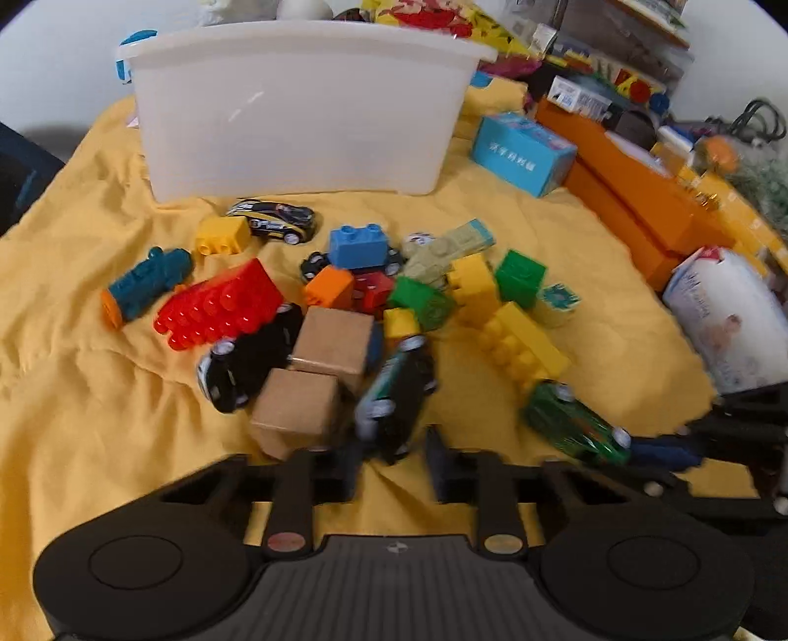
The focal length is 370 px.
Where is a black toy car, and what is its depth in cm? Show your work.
Location: (394, 395)
Endpoints: (371, 384), (423, 407)
Size in the image = √((423 − 371)² + (407 − 384)²) = 57 px
Actual size ≈ 2.4 cm
Distance = focal length × actual size ÷ size in the image = 370 × 2.4 ÷ 57 = 15.6 cm
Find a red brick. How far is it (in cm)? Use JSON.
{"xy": [217, 306], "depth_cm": 13.9}
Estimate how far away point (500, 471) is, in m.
0.088
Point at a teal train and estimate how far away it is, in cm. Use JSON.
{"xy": [146, 284], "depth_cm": 17.4}
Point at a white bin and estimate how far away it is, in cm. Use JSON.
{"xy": [301, 109], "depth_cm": 20.7}
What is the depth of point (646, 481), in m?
0.122
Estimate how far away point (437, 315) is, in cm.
19.8
